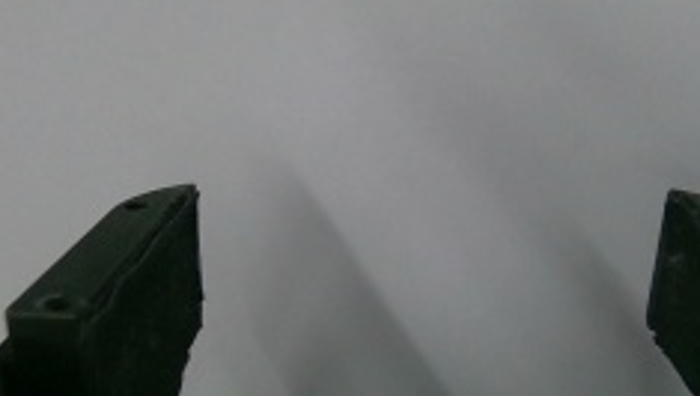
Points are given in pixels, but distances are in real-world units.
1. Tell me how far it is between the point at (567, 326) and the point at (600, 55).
53 mm
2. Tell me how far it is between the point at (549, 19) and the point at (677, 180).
41 mm
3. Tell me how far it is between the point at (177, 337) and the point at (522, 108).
78 mm
